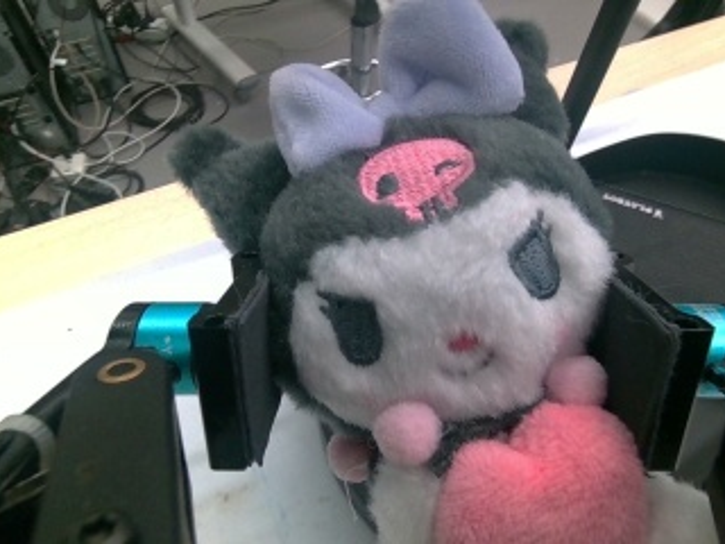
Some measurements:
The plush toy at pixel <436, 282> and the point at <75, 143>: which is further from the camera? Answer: The point at <75, 143>.
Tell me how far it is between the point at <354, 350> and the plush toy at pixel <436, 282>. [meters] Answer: It comes to 0.018 m.
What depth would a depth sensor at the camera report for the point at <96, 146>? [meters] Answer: Close to 1.252 m.
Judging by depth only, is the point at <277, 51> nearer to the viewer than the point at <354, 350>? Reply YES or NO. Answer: NO
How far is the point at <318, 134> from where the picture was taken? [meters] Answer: Roughly 0.095 m from the viewpoint.
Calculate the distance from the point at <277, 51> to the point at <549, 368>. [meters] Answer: Roughly 1.621 m.
